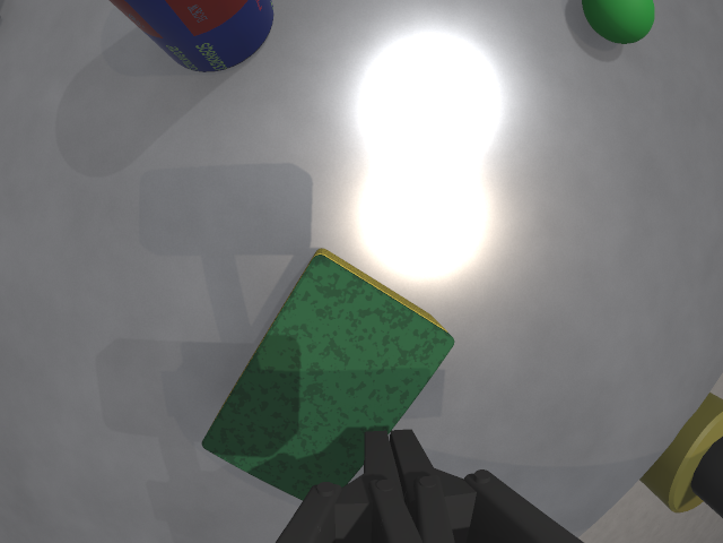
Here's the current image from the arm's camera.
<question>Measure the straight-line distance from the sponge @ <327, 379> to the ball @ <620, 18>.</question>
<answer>20.8 cm.</answer>
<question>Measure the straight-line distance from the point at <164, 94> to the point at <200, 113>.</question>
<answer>2.2 cm.</answer>
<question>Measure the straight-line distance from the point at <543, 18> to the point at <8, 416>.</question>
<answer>38.6 cm.</answer>
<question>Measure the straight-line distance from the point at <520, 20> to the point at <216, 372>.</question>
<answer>22.6 cm.</answer>
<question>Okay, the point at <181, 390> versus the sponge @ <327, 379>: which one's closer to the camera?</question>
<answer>The sponge @ <327, 379>.</answer>
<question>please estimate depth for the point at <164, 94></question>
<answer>15.3 cm.</answer>
